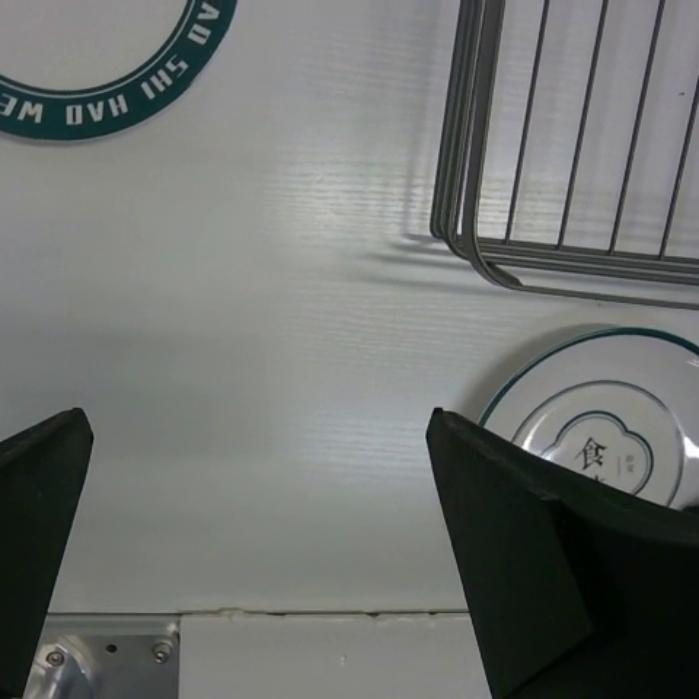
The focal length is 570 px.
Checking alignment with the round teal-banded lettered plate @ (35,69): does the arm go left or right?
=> left
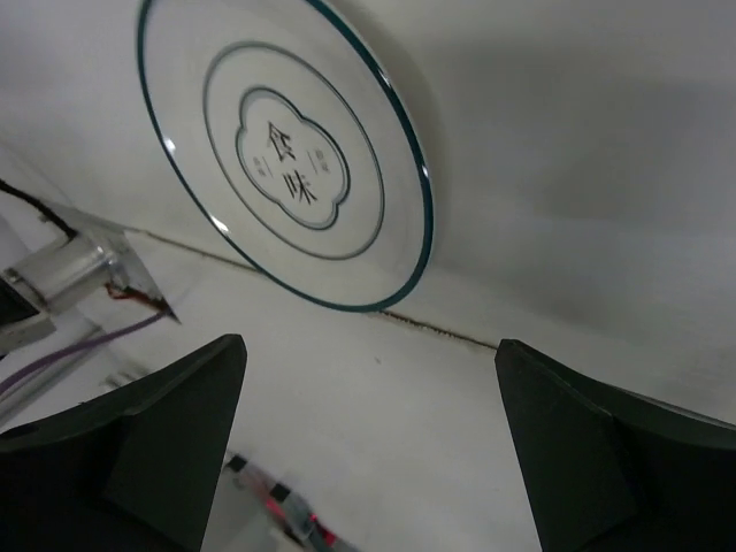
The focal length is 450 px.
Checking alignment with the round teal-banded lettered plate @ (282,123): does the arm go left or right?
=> left
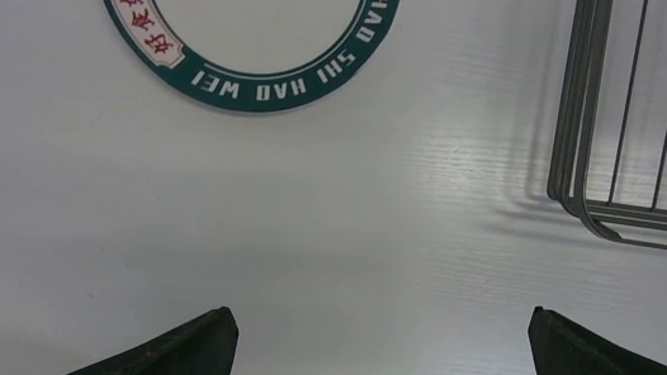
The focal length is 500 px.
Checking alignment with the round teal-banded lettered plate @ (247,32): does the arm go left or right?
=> left
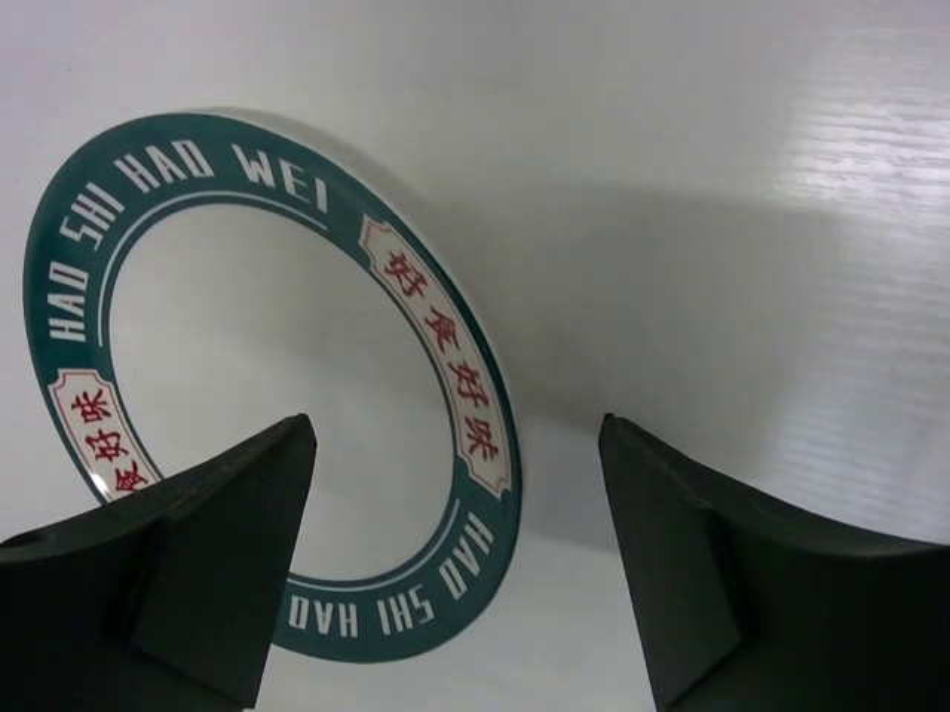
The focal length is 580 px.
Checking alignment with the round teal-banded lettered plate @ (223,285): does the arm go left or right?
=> left
